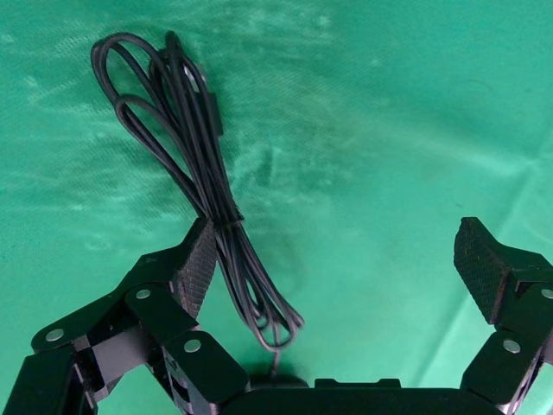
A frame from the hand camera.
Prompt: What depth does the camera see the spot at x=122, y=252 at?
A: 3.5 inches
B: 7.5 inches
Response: B

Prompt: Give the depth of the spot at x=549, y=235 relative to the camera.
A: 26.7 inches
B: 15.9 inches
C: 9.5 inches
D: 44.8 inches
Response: C

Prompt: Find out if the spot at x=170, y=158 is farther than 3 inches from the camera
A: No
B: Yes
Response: B

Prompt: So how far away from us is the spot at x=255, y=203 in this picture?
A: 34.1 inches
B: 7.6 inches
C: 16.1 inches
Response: B

